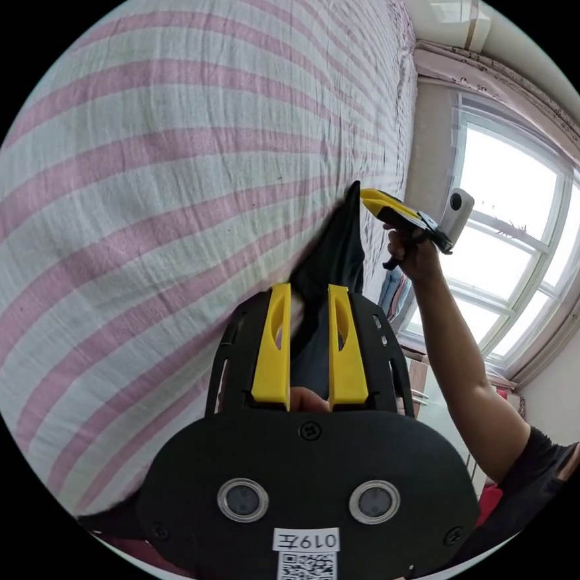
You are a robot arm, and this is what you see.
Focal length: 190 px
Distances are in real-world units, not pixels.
<question>If I drew a straight line from the spot at pixel <178, 265> to the spot at pixel <164, 160>, how long would it be? Use a full sentence.</question>
<answer>Between the spot at pixel <178, 265> and the spot at pixel <164, 160>, the distance is 6.3 cm.</answer>
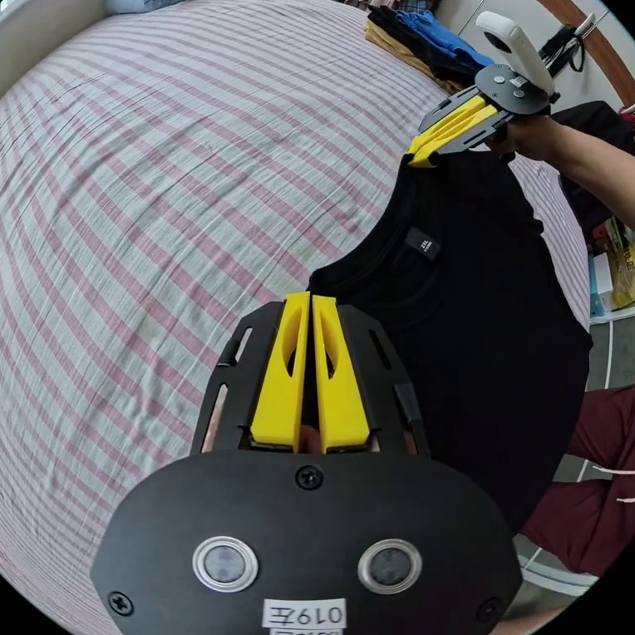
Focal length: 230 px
<question>If I drew a straight line from the spot at pixel <458, 356> to the spot at pixel <134, 293>, how long would it be? Use a full sentence.</question>
<answer>Between the spot at pixel <458, 356> and the spot at pixel <134, 293>, the distance is 45.5 cm.</answer>
